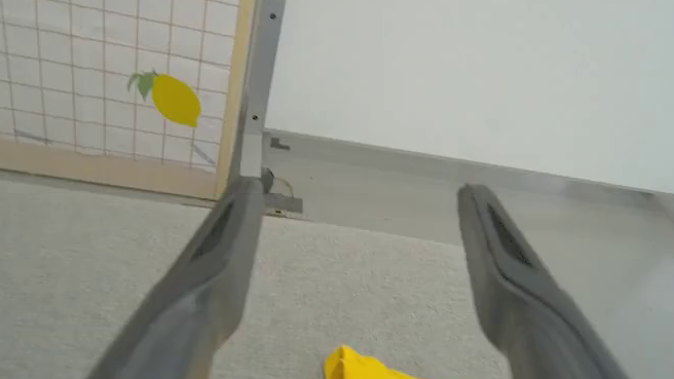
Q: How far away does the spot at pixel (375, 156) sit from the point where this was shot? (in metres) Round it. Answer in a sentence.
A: Seen from the camera, the spot at pixel (375, 156) lies at a depth of 1.24 m.
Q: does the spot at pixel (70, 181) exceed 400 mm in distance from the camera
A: yes
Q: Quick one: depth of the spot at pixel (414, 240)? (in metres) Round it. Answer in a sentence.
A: The camera is separated from the spot at pixel (414, 240) by 0.47 m.
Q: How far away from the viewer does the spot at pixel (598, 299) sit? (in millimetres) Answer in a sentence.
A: The spot at pixel (598, 299) has a depth from the camera of 1045 mm.
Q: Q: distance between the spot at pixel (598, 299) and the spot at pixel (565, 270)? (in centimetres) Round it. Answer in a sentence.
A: The spot at pixel (598, 299) and the spot at pixel (565, 270) are 8 cm apart.
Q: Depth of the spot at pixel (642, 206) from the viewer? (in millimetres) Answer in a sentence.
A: The distance from the camera to the spot at pixel (642, 206) is 1412 mm.
